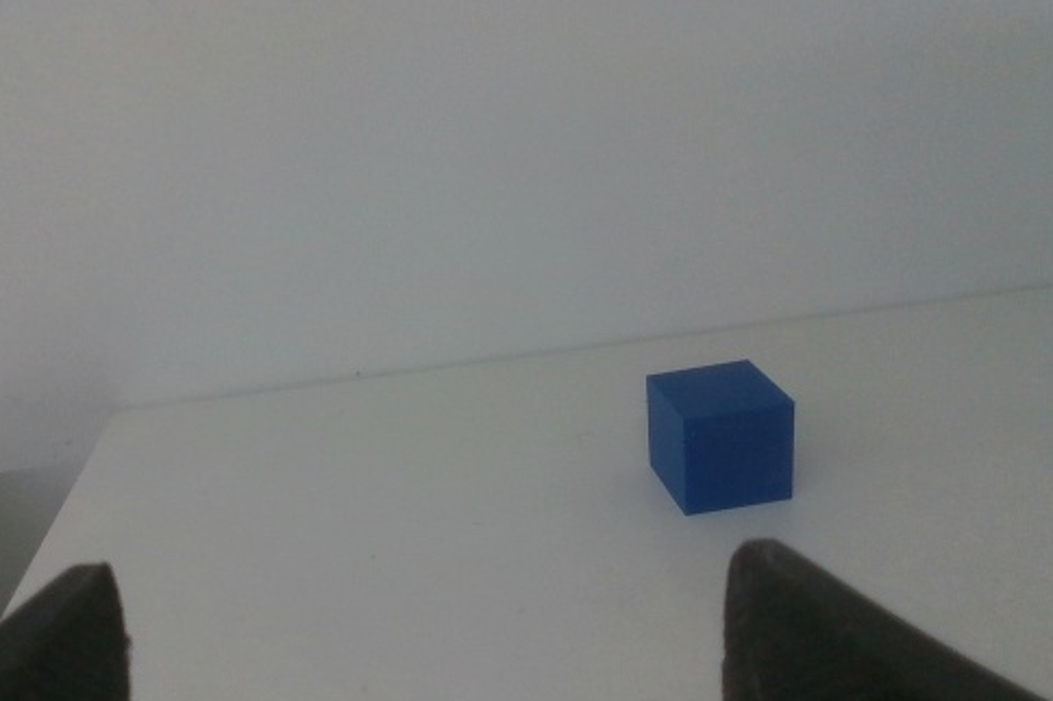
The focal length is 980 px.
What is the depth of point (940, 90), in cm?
57.8
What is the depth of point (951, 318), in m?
0.602
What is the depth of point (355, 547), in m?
0.455
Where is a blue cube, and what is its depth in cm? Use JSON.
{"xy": [719, 406], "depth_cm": 42.8}
